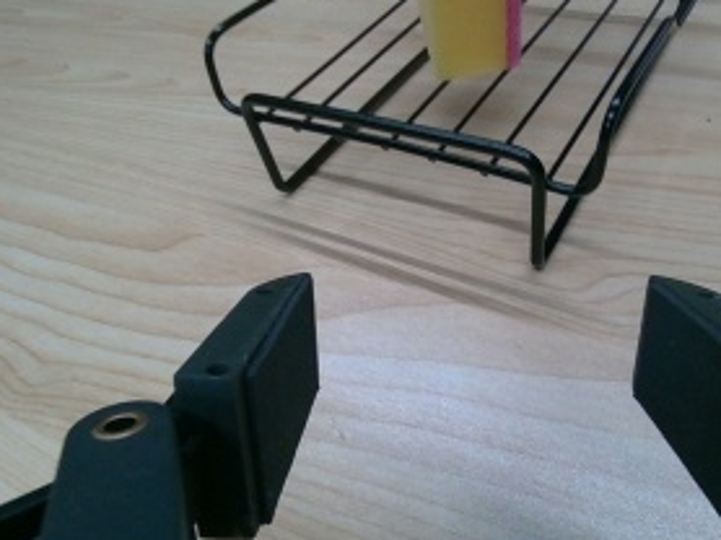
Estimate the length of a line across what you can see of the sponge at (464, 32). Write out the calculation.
Real size ≈ 3.2 cm
Opposite edges: (424, 32), (520, 32)
Apparent size = 520 - 424 = 96 px
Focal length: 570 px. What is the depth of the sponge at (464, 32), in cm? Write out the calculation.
Depth = focal length · real size / apparent size = 570 · 3.2 / 96 = 19.0 cm
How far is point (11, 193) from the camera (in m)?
0.25
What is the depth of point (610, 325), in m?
0.17
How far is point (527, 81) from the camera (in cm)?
26.1
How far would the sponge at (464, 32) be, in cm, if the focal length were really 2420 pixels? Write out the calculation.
Depth = focal length · real size / apparent size = 2420 · 3.2 / 96 = 80.7 cm
